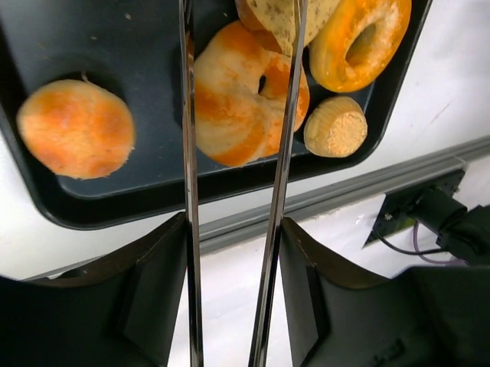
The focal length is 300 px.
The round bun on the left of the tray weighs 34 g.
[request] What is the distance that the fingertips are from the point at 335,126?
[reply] 17.4 cm.
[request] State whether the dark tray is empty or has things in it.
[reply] Has things in it
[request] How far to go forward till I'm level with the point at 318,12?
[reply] 14.2 cm.
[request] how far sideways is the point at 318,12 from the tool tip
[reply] 5.5 cm right.
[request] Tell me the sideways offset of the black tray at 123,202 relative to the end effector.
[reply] 9.8 cm left.
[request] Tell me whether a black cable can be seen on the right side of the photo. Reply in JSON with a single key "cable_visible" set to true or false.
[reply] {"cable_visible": true}
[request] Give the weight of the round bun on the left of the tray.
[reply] 34 g
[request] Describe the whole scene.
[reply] A black tray on a white surface holds several golden-orange items that look like baked goods, including a round one on the left and ring-shaped ones toward the right. Two long, thin metal gripper fingers reach over the tray from dark mounts at the bottom. A grey strip runs along the surface beside the tray, with a black connector and cable at the right.
